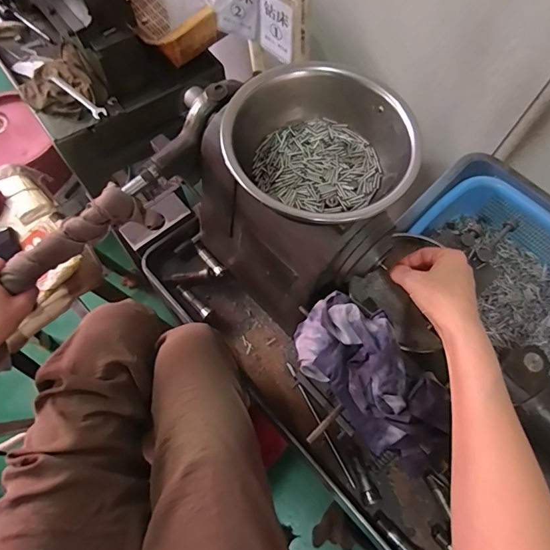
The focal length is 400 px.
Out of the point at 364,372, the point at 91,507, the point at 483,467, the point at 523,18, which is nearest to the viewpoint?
the point at 483,467

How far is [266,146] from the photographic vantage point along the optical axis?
16.87 inches

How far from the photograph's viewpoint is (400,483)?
22.29 inches

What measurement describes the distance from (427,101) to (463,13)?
6.24 inches

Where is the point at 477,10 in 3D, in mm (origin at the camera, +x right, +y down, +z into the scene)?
(320, -418, 622)

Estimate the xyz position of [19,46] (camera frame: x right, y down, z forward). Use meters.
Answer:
(-0.570, -0.510, 0.909)

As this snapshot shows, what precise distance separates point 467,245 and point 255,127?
30.9cm

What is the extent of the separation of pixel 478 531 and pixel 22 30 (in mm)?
1202

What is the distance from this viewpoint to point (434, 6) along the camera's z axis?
67.0 cm

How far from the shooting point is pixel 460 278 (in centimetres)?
37.2

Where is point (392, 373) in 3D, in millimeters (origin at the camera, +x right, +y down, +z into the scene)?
(110, 92, 379)

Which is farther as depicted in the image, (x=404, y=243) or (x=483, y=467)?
(x=404, y=243)

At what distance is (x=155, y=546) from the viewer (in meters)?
0.419

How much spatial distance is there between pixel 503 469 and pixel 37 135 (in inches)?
53.76

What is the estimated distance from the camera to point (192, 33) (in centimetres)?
78.8

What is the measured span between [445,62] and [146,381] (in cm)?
71.8

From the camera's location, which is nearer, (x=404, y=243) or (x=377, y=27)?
(x=404, y=243)

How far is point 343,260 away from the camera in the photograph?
424mm

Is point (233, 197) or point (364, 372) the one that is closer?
point (364, 372)

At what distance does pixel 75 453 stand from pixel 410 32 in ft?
2.728

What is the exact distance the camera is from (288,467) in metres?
1.192

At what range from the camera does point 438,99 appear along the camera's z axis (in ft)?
2.484

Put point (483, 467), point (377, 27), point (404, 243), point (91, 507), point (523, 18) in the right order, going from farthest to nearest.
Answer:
point (377, 27)
point (523, 18)
point (404, 243)
point (91, 507)
point (483, 467)
